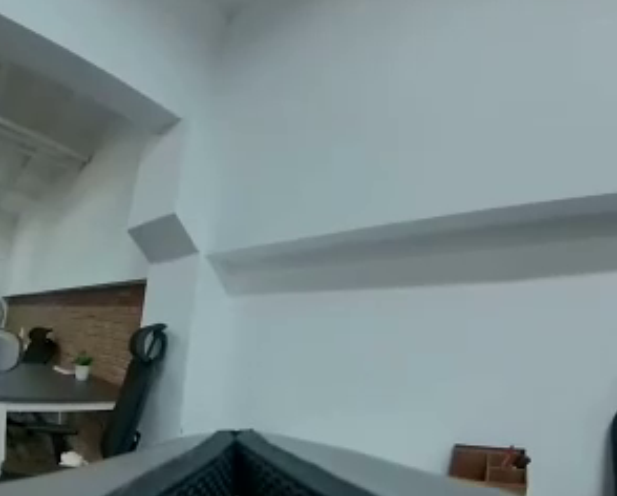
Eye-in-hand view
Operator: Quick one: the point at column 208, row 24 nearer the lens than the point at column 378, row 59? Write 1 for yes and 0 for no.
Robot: 0
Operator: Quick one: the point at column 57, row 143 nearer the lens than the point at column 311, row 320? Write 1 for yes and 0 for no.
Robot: 0
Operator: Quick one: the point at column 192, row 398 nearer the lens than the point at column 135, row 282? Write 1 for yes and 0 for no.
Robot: 1
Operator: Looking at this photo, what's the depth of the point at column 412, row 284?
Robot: Roughly 942 mm.
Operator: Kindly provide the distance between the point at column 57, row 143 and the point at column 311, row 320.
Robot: Around 2881 mm.
